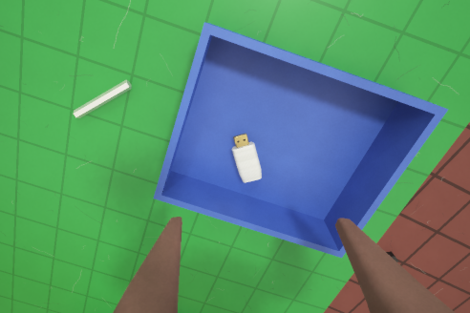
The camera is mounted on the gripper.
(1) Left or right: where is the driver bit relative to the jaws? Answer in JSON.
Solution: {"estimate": "left"}
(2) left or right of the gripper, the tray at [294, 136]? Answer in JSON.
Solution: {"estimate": "right"}
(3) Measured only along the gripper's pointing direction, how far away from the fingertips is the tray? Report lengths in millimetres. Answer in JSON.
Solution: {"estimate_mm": 61}
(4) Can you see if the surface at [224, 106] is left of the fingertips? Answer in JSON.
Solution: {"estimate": true}
